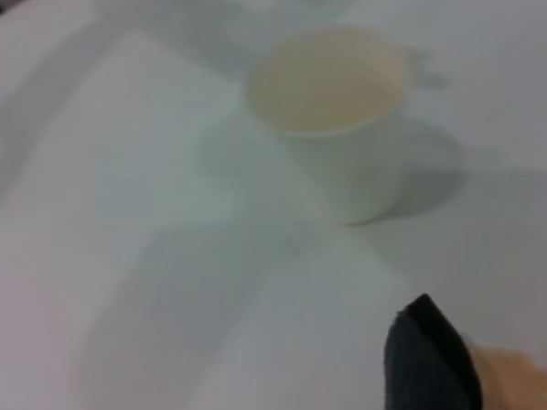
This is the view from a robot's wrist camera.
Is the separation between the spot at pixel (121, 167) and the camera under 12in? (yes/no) No
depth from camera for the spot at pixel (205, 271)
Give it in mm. About 312mm
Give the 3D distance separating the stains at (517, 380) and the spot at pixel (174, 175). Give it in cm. About 22.9cm
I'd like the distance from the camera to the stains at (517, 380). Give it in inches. About 9.3in
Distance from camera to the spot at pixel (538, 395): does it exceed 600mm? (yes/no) No
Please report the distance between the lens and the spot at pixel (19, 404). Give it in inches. About 11.7in
